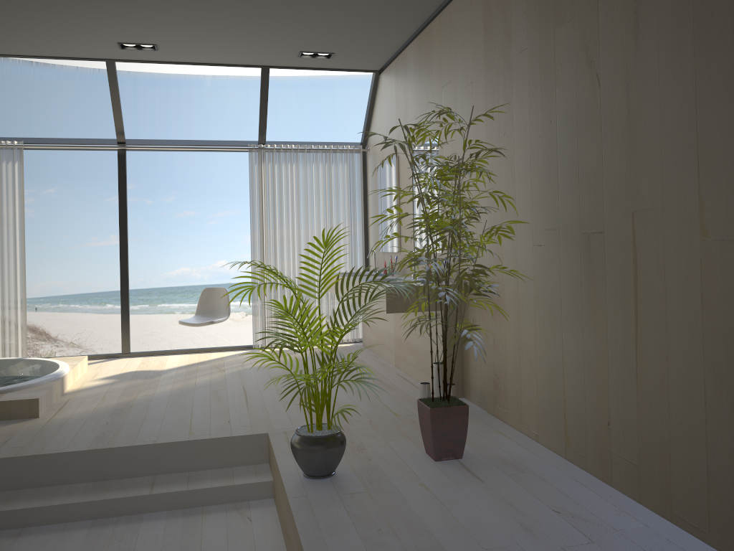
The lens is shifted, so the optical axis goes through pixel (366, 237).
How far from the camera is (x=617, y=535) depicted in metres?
2.27

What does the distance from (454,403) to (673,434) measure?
106cm

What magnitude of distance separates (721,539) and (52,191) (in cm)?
1575

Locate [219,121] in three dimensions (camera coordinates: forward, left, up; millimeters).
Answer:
(16529, 3837, 3013)

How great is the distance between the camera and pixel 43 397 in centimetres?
418

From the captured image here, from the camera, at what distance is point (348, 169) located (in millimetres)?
6674

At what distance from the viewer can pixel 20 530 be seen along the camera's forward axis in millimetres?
3033

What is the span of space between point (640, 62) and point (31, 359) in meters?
5.14

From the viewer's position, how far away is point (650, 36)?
95.4 inches

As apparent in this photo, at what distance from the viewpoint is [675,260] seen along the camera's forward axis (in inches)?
91.2

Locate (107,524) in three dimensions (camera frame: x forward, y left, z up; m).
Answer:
(3.08, 1.26, -1.39)

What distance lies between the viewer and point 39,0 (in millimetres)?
4272

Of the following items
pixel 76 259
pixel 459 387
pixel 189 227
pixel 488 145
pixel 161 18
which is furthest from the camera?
pixel 189 227

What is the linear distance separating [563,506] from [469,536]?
1.54 ft

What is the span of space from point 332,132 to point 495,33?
13.3m

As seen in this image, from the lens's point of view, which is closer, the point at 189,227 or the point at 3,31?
the point at 3,31

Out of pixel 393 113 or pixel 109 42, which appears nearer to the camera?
pixel 109 42

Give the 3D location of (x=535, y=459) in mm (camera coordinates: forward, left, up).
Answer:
(3076, -815, -1076)

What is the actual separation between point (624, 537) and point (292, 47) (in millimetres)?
4439

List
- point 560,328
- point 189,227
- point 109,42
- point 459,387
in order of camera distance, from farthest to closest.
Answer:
point 189,227 → point 109,42 → point 459,387 → point 560,328

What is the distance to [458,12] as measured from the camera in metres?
4.27

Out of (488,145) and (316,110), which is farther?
(316,110)

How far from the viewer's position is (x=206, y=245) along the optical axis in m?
16.4
